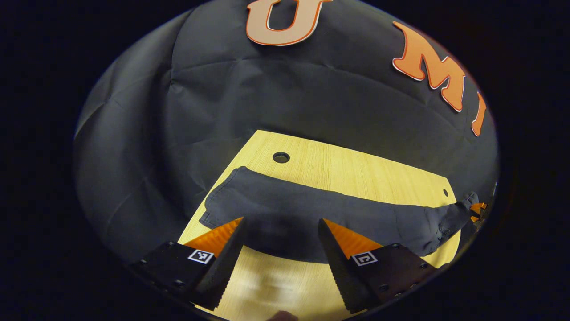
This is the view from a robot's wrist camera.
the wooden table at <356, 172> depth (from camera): 36.3 centimetres
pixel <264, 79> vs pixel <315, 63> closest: pixel <315, 63>
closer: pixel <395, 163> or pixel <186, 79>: pixel <186, 79>
